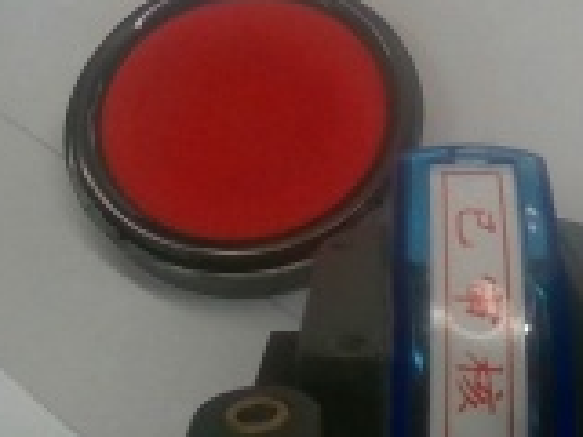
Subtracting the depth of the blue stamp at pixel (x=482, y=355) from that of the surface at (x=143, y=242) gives 2.4 in.
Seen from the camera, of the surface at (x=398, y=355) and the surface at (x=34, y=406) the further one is the surface at (x=34, y=406).
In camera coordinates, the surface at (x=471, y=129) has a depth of 6.4 in.
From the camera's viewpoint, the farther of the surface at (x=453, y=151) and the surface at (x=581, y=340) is the surface at (x=453, y=151).
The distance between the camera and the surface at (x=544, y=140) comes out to 6.2 in.
